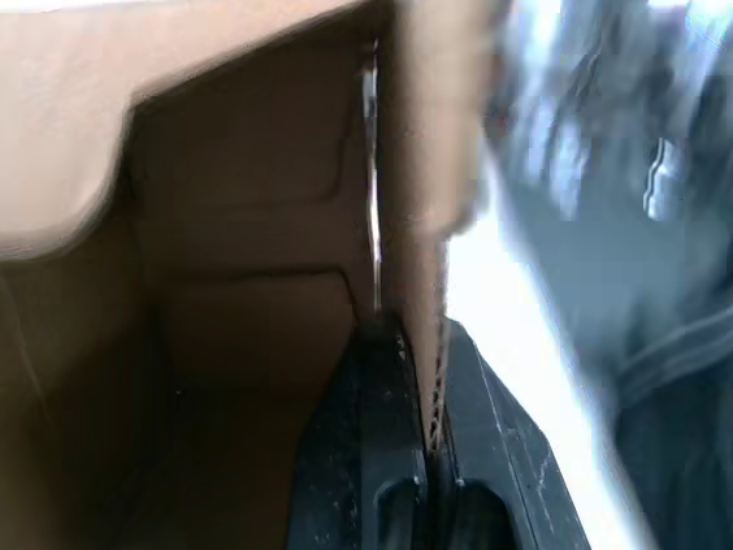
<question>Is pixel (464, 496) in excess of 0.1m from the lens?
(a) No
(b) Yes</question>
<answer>a</answer>
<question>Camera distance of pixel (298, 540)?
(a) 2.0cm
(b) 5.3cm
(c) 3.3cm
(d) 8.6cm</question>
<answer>b</answer>
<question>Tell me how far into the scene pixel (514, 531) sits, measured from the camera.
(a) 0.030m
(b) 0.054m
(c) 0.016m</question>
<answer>b</answer>
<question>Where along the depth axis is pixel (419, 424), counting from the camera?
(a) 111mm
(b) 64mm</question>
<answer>b</answer>
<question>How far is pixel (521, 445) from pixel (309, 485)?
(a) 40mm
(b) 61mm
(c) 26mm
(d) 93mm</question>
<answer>c</answer>
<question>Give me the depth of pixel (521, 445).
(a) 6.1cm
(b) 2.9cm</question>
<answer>a</answer>
